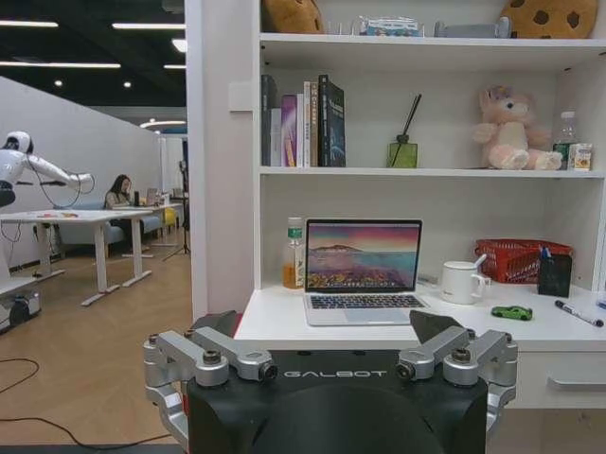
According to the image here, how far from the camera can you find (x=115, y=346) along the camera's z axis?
231.9cm

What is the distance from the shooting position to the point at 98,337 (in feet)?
8.08

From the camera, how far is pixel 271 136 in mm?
1036

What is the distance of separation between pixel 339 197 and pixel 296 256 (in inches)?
11.92

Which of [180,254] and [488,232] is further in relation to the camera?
[180,254]

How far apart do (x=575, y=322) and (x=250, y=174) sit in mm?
944

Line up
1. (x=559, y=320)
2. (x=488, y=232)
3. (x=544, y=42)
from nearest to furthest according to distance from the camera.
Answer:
(x=559, y=320)
(x=544, y=42)
(x=488, y=232)

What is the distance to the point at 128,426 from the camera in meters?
1.57

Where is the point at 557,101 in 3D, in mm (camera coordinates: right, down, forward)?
(799, -416, 1172)

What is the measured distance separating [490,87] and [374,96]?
0.36 meters

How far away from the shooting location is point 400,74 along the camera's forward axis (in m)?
1.16

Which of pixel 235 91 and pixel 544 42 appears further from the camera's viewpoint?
pixel 235 91

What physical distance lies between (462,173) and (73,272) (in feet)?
14.75

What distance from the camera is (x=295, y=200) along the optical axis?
1216 mm

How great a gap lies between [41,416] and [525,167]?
2126mm

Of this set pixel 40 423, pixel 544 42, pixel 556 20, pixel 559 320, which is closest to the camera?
pixel 559 320

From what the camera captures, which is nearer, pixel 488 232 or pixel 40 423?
pixel 488 232

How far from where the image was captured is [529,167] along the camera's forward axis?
1057mm

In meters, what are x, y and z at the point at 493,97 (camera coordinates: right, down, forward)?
(0.571, -0.408, 1.119)

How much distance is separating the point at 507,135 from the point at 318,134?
56.1cm

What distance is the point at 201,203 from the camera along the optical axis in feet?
4.00

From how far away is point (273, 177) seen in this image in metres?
1.20

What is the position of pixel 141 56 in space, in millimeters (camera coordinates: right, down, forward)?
(-1663, -1807, 3786)
